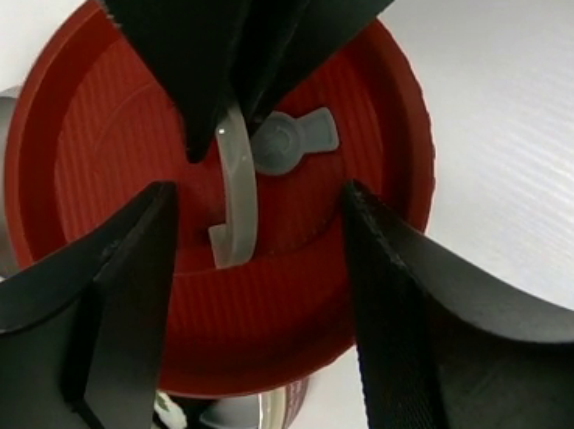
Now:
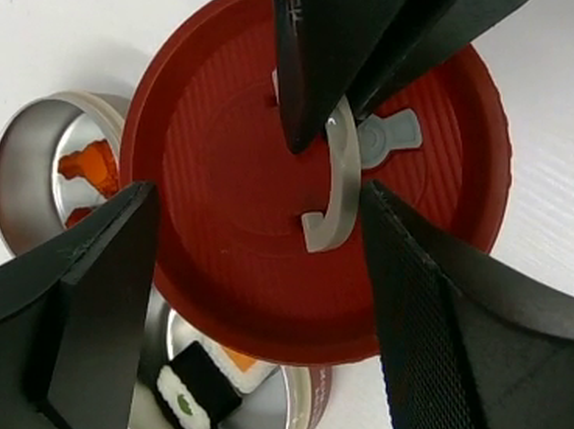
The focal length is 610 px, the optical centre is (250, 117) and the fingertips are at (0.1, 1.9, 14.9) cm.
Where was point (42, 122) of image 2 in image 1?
out of view
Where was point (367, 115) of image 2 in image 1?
[264, 118]
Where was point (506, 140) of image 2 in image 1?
[428, 138]
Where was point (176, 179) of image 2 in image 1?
[71, 190]
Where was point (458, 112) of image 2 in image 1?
[377, 108]
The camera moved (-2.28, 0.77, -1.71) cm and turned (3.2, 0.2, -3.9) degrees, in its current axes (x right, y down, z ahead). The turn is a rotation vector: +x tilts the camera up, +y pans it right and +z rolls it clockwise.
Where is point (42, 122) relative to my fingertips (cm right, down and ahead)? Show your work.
In image 1: out of view, so can't triangulate
Depth by eye ~ 38.2 cm
Right of the camera = (x - centre x) * depth / focal length = (42 - 250) * 38.2 / 610 = -13.0 cm
Down from the camera = (y - centre y) * depth / focal length = (122 - 117) * 38.2 / 610 = 0.3 cm
From the fingertips = (right, down, depth) - fingertips = (-13.0, 0.3, 38.2) - (0.1, 1.9, 14.9) = (-13.1, -1.6, 23.3) cm
Between the fingers? no
